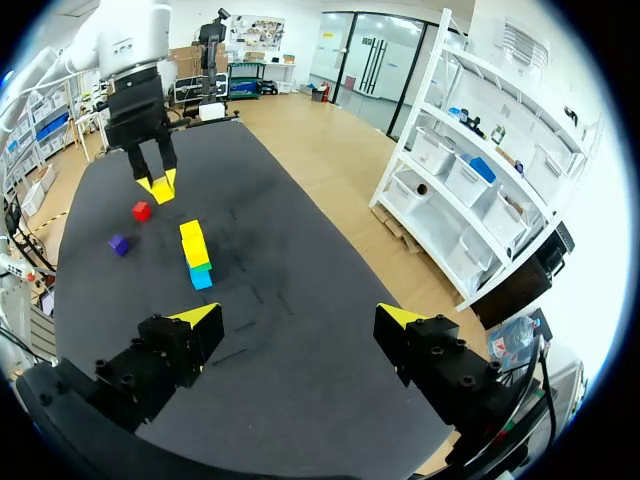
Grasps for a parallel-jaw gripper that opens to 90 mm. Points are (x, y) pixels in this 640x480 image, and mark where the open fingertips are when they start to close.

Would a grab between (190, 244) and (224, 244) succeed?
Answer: No

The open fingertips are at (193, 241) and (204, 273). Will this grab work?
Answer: No

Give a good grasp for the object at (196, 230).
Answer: [[181, 255], [213, 247]]

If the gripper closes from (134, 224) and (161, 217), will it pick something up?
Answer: No

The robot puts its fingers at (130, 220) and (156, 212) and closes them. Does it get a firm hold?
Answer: Yes

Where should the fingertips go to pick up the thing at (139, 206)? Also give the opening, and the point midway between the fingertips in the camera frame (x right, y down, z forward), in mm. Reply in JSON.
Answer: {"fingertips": [[135, 222], [151, 206]], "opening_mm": 55, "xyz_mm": [-366, -42, 370]}

